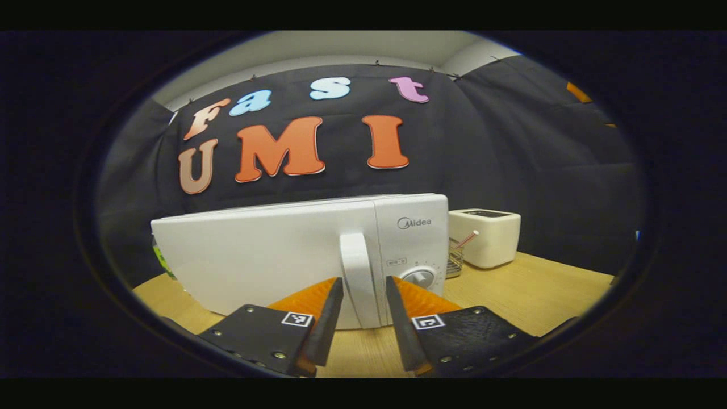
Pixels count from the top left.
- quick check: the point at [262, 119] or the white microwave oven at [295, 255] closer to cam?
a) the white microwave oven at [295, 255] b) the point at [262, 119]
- a)
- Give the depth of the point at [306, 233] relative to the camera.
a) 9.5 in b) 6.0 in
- b)
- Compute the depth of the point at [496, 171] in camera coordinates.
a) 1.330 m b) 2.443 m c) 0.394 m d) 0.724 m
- d)
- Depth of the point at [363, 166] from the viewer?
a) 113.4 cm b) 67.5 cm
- b)
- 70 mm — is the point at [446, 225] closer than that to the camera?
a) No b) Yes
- a)
